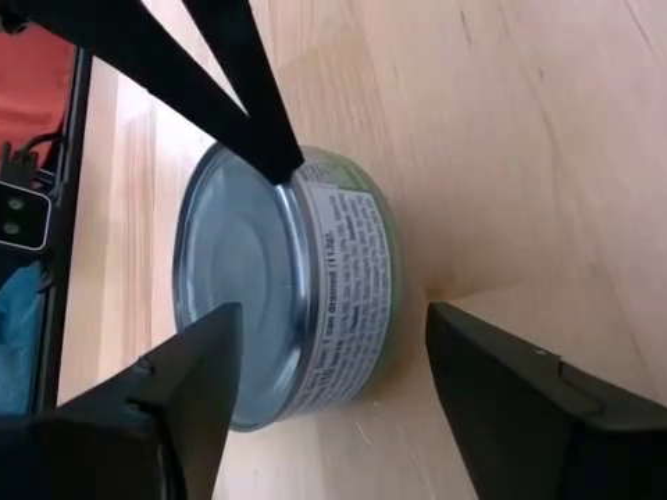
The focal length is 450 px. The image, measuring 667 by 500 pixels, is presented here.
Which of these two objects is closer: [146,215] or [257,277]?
[257,277]

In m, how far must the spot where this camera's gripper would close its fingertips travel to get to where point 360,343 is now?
0.008

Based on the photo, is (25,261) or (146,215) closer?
(146,215)

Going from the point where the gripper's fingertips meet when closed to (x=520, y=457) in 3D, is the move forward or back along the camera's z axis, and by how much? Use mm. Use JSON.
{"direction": "back", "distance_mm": 33}

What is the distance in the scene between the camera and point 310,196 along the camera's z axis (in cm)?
11.0

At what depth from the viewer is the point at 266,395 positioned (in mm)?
109

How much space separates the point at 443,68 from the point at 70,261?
0.864 ft

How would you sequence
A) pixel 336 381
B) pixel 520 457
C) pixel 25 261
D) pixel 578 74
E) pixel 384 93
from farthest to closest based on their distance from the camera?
pixel 25 261
pixel 384 93
pixel 578 74
pixel 336 381
pixel 520 457

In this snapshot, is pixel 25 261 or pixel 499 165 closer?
pixel 499 165

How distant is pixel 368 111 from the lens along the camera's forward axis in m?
0.177

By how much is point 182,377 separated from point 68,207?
0.969ft

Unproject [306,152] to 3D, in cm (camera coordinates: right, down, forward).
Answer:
(-0.8, -2.7, 12.5)

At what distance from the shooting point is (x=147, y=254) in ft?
0.781

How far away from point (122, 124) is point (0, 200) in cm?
9.2

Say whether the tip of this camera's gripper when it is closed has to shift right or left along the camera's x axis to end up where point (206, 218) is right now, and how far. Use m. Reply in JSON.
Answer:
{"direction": "left", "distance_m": 0.041}

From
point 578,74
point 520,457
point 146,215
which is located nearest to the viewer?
point 520,457

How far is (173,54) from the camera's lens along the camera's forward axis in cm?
8.7

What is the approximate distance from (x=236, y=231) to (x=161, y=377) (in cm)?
6.5

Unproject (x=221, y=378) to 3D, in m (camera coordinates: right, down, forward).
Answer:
(-0.022, 0.025, 0.085)

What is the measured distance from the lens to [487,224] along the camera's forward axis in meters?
0.140

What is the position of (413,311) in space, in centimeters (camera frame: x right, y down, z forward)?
(2.5, 2.0, 14.6)

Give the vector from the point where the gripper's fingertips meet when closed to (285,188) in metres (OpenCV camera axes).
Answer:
(-0.013, -0.034, 0.001)

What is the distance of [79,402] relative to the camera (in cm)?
6.0

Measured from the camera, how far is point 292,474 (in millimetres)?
155

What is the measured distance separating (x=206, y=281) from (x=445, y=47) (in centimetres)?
11.6

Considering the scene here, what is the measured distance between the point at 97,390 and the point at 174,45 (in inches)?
2.58

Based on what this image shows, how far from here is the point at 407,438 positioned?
0.137 metres
